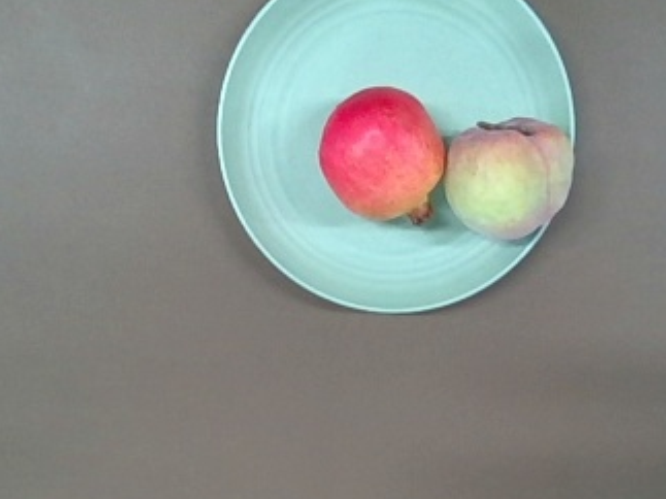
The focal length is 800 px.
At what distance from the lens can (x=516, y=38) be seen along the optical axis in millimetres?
519

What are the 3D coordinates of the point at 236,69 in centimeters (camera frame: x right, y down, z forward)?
(-6.1, -11.2, 51.7)

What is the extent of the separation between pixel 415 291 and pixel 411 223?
0.149ft

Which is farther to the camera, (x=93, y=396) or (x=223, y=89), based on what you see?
(x=93, y=396)

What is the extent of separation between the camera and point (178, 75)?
21.24 inches

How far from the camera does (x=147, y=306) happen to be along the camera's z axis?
1.807 ft

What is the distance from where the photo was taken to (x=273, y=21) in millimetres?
516

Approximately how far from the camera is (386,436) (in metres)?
0.551

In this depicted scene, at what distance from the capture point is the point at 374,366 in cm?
54.8

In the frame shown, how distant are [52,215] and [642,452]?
1.442ft

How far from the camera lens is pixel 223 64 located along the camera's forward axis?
538mm

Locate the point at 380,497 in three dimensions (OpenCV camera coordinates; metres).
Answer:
(0.034, 0.177, 0.554)

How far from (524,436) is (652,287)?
0.134 m

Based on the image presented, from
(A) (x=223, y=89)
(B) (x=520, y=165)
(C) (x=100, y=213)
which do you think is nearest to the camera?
(B) (x=520, y=165)

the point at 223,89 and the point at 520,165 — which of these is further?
the point at 223,89

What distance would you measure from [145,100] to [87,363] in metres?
0.184

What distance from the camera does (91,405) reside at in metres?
0.557

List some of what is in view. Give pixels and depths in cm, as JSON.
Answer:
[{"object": "red fruit", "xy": [378, 155], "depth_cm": 47.3}, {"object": "plate", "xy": [312, 36], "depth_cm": 52.6}]
